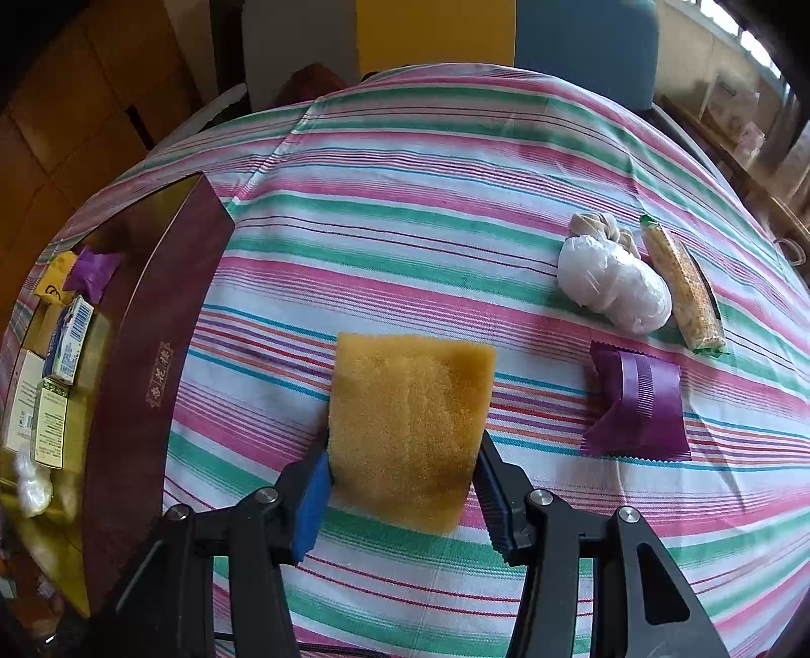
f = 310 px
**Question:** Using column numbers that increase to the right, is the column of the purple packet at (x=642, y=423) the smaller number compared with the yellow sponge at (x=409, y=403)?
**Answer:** No

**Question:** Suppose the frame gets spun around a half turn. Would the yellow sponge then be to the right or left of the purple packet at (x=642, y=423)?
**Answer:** Right

